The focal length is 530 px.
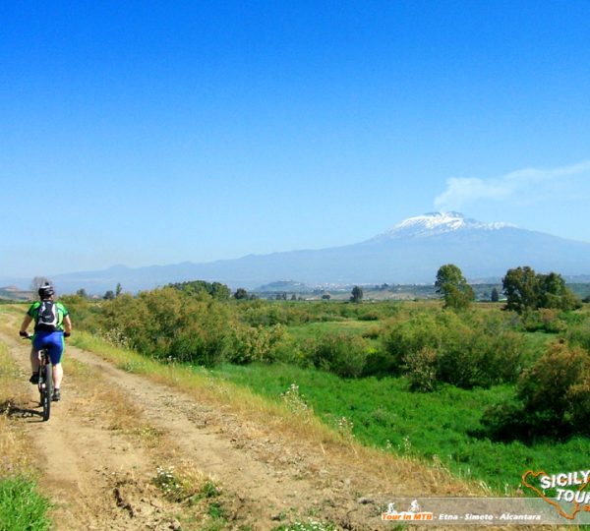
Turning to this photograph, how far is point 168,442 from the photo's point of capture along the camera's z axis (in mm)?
6957

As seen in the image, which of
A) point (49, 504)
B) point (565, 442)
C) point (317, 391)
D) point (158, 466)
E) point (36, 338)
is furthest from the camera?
point (317, 391)

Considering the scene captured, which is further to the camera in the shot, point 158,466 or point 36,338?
point 36,338

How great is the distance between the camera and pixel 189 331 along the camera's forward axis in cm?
2698

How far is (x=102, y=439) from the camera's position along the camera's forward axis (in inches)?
279

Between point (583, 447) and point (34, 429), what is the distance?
15258 mm

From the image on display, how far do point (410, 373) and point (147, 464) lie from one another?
22712mm

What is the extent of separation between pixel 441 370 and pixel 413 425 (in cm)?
922

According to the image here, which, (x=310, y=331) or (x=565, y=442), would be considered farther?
(x=310, y=331)

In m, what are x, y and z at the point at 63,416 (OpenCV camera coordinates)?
(-3.65, 2.38, 8.28)

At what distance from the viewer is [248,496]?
516 cm

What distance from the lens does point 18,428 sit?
24.3ft

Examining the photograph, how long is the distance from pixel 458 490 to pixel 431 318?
28351 mm

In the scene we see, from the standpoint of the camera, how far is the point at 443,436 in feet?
57.4

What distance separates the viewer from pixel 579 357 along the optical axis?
1814 cm

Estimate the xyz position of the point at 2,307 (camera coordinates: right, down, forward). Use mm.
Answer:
(-37393, 5342, 67125)

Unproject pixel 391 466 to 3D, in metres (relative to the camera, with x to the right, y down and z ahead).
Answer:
(1.12, 2.32, 6.07)

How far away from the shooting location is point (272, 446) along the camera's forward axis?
22.2 feet

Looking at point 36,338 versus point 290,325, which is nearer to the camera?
point 36,338

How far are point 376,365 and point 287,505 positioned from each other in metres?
27.7

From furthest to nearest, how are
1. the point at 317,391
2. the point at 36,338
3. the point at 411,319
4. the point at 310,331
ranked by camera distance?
the point at 310,331 → the point at 411,319 → the point at 317,391 → the point at 36,338

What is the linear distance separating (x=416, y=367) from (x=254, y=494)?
22958 mm

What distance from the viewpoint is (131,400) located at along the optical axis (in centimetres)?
957
